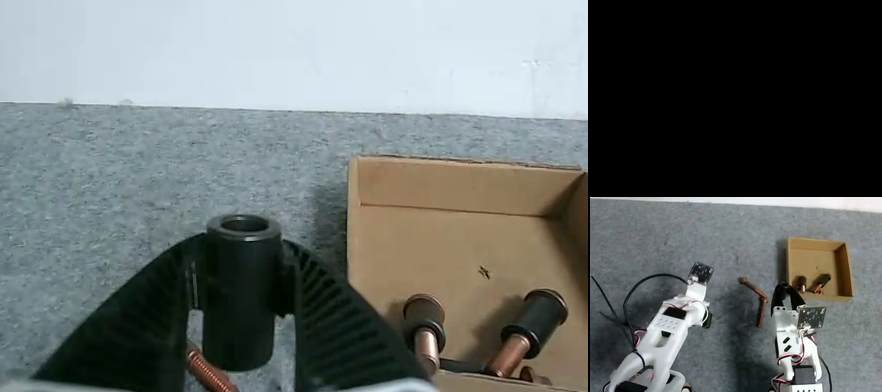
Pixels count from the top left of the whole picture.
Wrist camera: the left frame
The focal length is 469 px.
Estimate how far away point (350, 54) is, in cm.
43.5
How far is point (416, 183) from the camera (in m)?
0.32
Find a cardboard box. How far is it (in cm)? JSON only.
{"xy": [463, 192], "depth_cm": 31.8}
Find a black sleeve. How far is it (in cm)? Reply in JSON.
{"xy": [241, 310], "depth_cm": 11.9}
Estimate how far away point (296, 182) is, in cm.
36.2
